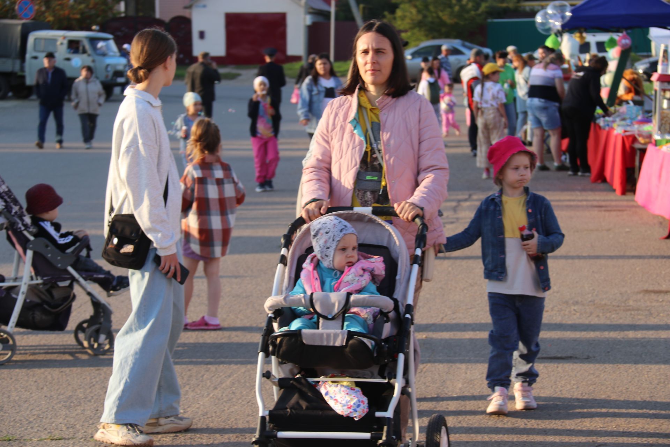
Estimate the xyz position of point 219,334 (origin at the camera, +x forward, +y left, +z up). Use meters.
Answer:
(5.93, 0.91, -0.87)

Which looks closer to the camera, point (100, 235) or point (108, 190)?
point (108, 190)

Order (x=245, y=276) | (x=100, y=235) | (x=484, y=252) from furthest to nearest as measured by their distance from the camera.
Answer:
(x=100, y=235) → (x=245, y=276) → (x=484, y=252)

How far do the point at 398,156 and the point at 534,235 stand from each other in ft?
3.39

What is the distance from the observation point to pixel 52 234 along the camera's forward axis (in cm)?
532

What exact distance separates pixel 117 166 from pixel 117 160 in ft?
0.10

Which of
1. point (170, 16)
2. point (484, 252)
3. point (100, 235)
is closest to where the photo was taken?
point (484, 252)

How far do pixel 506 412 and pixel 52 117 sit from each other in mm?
21441

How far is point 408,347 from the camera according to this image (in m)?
3.42

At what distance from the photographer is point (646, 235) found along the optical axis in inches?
345

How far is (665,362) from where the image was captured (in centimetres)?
518

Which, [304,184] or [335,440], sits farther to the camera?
[304,184]

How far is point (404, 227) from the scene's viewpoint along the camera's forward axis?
13.0ft

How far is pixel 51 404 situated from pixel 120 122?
6.24 feet

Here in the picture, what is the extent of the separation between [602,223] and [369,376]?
688 cm

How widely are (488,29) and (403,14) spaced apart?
6.36m

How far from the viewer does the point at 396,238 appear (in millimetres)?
3688

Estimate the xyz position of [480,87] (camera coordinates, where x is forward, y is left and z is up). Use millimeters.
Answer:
(12234, -2361, 2203)

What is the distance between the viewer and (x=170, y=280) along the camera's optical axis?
4141 mm

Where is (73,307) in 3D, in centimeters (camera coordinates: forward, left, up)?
(650, 226, -72)

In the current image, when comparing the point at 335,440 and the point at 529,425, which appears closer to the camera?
the point at 335,440

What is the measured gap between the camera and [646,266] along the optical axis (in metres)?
7.57

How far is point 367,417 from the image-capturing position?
3100 mm
